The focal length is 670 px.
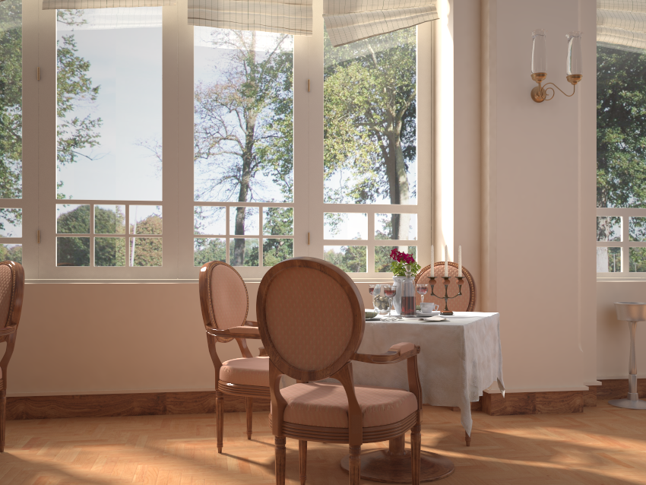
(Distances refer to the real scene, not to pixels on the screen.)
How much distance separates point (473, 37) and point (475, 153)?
0.72 metres

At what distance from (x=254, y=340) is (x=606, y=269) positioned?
99.2 inches

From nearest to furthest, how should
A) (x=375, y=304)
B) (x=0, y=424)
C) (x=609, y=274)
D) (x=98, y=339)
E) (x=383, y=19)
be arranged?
(x=375, y=304), (x=0, y=424), (x=98, y=339), (x=383, y=19), (x=609, y=274)

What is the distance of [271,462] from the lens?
3.06 m

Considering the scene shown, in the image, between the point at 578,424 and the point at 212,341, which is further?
the point at 578,424

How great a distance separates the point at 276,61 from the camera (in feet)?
14.5

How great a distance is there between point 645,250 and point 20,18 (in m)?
4.42

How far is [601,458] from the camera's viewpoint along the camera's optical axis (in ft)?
10.3

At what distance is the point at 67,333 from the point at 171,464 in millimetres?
1355

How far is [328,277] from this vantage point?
2169 millimetres

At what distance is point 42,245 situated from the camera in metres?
4.12

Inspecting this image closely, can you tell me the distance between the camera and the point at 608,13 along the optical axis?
186 inches

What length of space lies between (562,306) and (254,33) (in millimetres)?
2593

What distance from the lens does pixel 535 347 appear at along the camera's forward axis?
4.10 meters

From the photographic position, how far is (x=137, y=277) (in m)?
4.20

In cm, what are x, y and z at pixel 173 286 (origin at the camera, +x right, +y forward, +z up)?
(-91, 409, -27)

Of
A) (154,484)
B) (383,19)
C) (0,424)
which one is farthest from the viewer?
(383,19)

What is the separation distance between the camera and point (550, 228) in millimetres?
4142

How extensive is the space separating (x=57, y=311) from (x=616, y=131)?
392 cm

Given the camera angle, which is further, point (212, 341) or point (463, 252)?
point (463, 252)

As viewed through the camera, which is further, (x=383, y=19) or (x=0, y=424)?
(x=383, y=19)

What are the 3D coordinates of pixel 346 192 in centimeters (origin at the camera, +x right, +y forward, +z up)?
(16, 446, 33)

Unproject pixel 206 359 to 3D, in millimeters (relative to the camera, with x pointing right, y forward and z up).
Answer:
(-716, 4106, -720)
